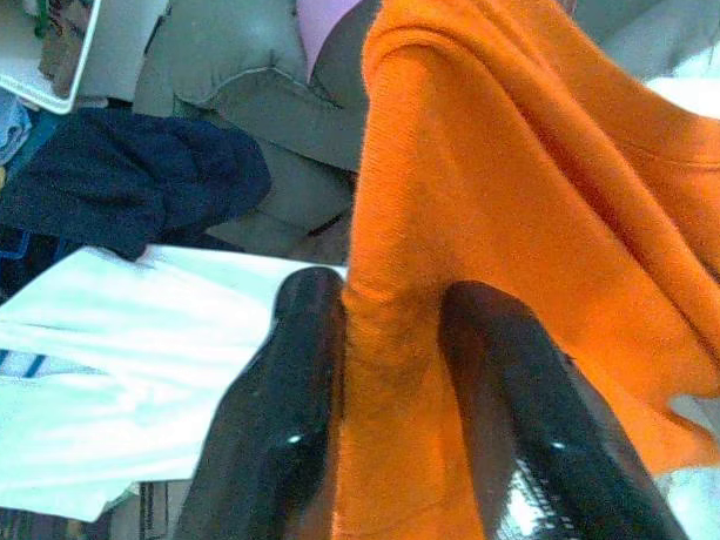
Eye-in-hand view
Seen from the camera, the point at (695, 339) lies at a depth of twelve centimetres.
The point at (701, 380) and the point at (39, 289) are seventy-three centimetres apart.
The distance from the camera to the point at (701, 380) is twelve centimetres.
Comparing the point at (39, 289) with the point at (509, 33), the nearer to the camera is the point at (509, 33).
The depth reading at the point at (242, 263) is eighty centimetres.
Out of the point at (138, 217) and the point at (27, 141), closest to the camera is the point at (138, 217).
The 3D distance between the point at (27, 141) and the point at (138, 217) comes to fifty-three centimetres.
